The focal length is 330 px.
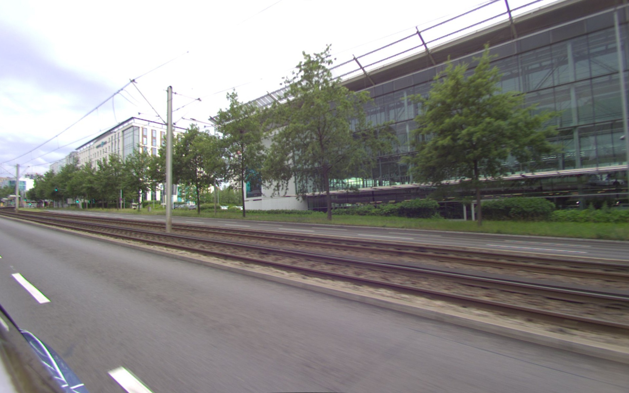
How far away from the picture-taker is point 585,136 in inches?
1064

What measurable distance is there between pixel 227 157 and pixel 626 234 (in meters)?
29.8

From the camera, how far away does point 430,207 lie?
28.4 m

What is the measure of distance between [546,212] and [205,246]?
75.4 ft

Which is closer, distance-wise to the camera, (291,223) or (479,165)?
(479,165)

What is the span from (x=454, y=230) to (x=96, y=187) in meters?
78.1

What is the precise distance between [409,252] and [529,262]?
317cm

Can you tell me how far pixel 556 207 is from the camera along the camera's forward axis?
2272 cm

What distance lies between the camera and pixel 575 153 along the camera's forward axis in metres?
27.6

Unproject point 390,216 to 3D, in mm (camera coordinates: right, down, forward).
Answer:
(7806, 2029, 31587)

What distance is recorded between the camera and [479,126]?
18.4m

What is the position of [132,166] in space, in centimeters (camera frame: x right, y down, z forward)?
(-3061, -480, 5638)

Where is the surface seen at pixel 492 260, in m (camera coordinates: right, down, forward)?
(4.96, 1.71, 8.87)

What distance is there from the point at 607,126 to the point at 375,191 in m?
22.1

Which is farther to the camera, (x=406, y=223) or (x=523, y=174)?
(x=523, y=174)

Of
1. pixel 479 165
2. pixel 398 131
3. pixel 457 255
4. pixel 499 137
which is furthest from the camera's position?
pixel 398 131

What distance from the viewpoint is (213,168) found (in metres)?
33.8

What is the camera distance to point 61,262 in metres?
8.22

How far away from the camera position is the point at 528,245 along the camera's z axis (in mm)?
13164

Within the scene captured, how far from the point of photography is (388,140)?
87.2 feet

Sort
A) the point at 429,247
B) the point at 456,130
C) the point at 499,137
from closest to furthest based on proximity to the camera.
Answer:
the point at 429,247 → the point at 499,137 → the point at 456,130

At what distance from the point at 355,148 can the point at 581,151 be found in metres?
19.0

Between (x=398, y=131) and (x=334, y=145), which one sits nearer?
(x=334, y=145)
